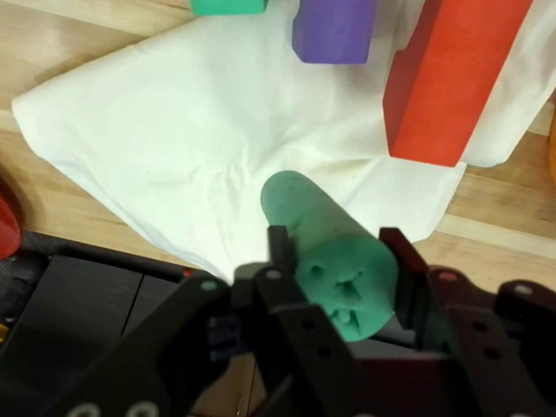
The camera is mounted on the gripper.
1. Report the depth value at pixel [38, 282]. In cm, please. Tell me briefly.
219.5 cm, roughly.
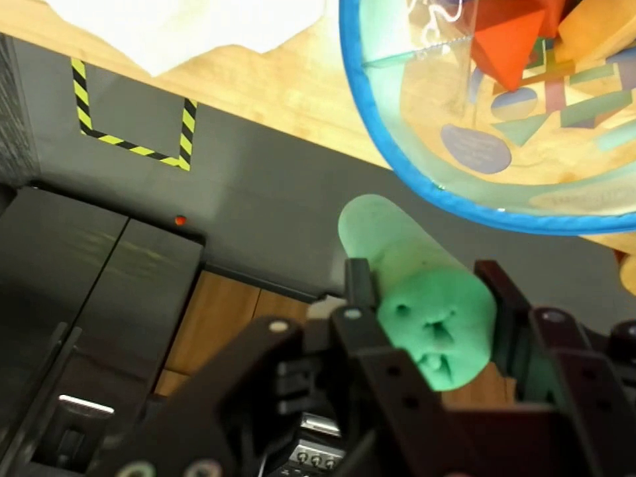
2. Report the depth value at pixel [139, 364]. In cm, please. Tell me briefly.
215.2 cm, roughly.
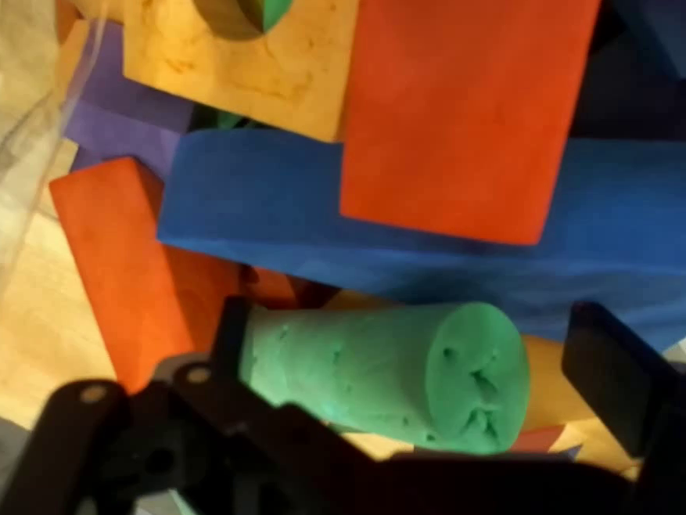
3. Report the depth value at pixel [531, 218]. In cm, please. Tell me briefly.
10.4 cm, roughly.
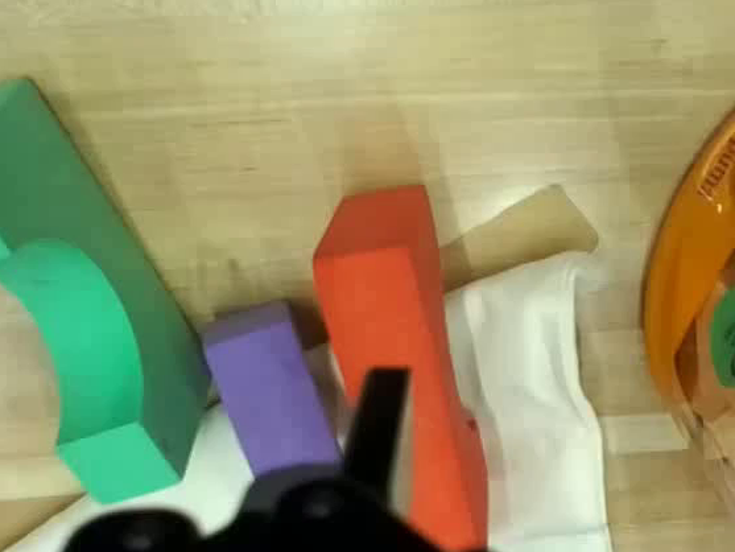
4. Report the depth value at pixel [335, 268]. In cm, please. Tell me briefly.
34.2 cm, roughly.
